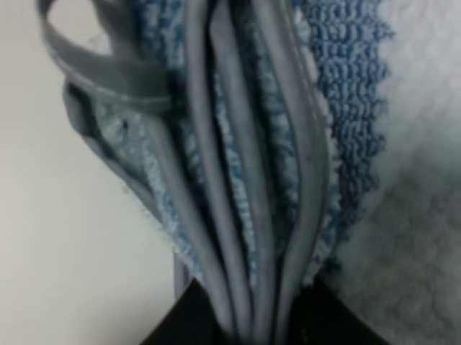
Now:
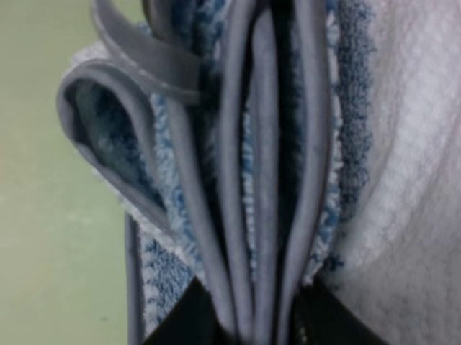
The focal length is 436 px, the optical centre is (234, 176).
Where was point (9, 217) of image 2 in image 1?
out of view
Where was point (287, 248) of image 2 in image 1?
moved
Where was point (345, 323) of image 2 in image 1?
on the gripper
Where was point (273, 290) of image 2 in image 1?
moved
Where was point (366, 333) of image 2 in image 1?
on the gripper
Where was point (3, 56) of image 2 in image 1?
out of view
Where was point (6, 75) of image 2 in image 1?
out of view
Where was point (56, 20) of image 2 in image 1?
out of view
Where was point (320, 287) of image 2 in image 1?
on the gripper
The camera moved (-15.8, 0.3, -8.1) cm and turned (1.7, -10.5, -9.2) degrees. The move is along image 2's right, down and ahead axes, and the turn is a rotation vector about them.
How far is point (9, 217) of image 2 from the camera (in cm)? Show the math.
Same point in image 1: out of view, so can't triangulate
Depth ≈ 23.0 cm
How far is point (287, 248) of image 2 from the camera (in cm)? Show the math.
Same point in image 1: it moved, so can't triangulate
Depth ≈ 8.9 cm
